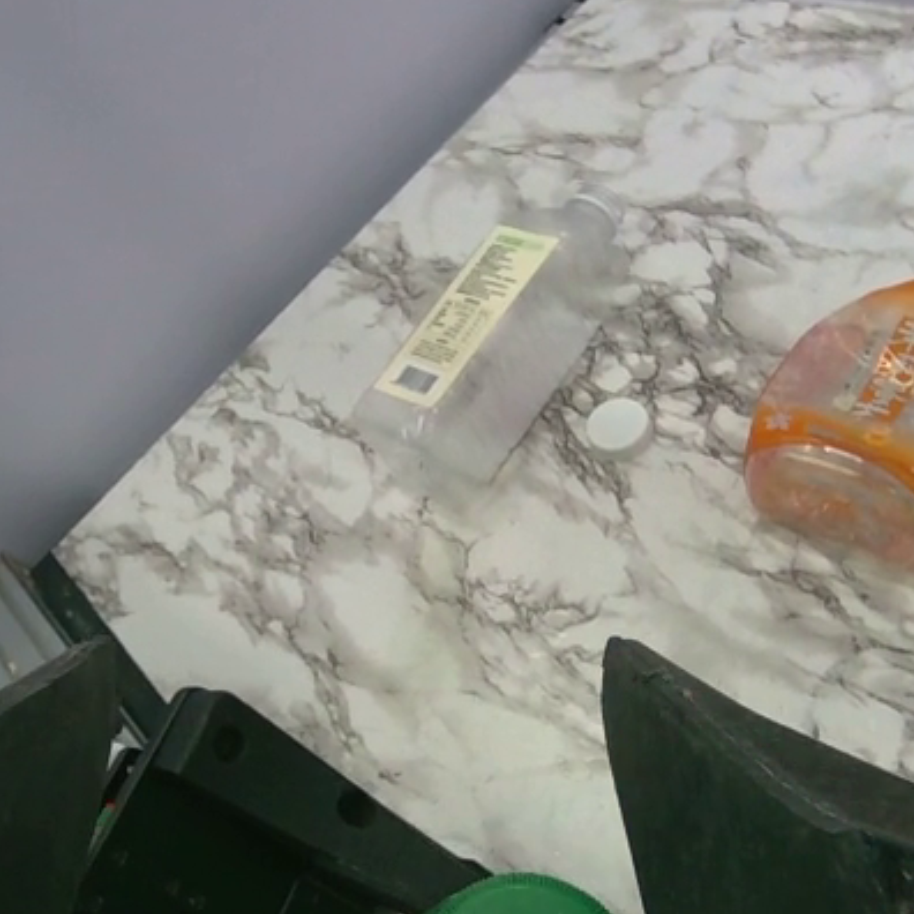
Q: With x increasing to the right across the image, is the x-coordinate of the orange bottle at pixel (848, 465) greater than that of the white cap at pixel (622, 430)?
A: yes
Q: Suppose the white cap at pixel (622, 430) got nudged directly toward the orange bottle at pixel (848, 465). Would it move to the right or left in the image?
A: right
